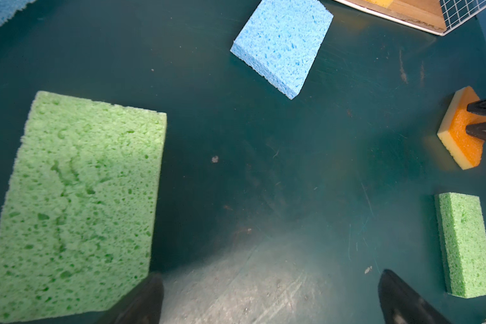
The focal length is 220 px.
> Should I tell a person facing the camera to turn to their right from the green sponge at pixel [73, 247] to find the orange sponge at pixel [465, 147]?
No.
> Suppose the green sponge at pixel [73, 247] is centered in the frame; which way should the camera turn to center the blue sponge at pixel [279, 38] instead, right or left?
Right.
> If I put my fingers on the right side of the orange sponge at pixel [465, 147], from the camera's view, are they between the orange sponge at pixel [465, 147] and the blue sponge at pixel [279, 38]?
No.
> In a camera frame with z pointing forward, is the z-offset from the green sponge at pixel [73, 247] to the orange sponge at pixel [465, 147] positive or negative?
Positive.
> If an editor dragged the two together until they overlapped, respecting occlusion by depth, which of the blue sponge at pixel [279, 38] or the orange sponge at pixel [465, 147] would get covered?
The orange sponge.
